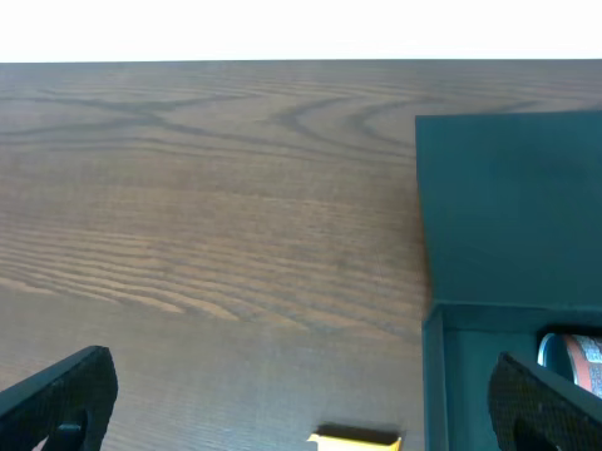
(1) how far is the container located at (547, 213) in front of gripper along the direction its pointing
1. 55 mm
2. 120 mm
3. 264 mm
4. 25 mm
Solution: 3.
(2) How much do the fingers need to go left or right to get in line with the container located at (547, 213)?
1. 225 mm to the left
2. 225 mm to the right
Solution: 2.
